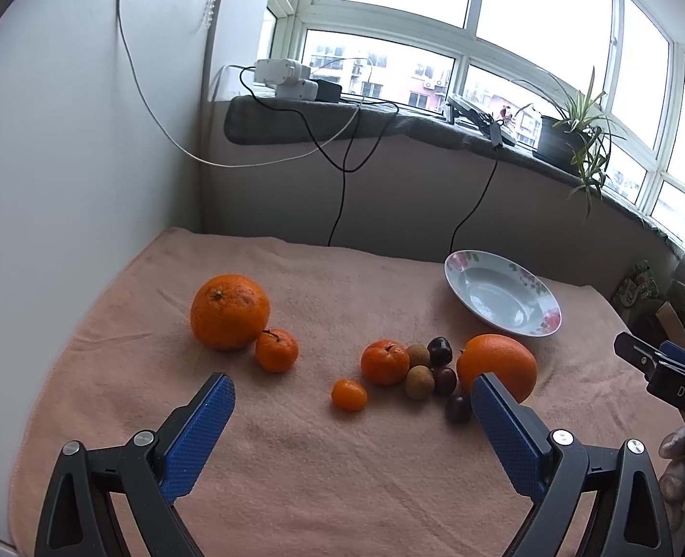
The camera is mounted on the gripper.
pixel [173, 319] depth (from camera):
0.26 metres
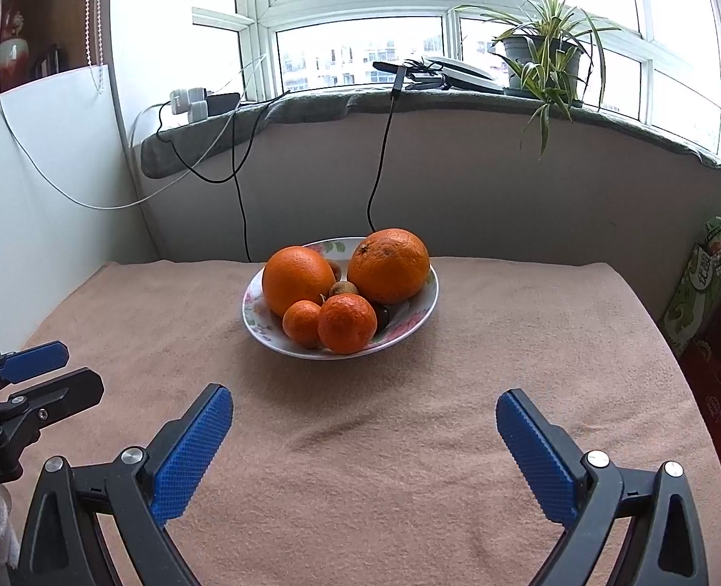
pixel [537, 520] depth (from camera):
0.13 metres
